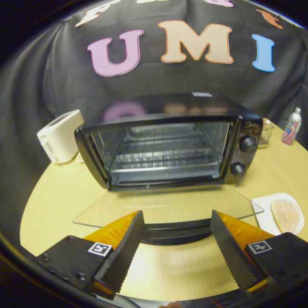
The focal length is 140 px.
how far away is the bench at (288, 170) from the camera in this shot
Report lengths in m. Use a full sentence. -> The estimated depth of the bench at (288, 170) from the camera is 0.287 m.
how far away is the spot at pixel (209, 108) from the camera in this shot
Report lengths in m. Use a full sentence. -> The estimated depth of the spot at pixel (209, 108) from the camera is 0.218 m.
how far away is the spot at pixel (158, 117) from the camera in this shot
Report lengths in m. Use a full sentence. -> The estimated depth of the spot at pixel (158, 117) from the camera is 0.199 m.
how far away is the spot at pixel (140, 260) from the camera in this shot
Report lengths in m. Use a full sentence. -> The estimated depth of the spot at pixel (140, 260) from the camera is 0.182 m.
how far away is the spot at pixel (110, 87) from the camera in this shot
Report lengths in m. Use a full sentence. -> The estimated depth of the spot at pixel (110, 87) from the camera is 0.607 m.
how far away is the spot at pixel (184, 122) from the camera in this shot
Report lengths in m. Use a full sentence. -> The estimated depth of the spot at pixel (184, 122) from the camera is 0.198 m.
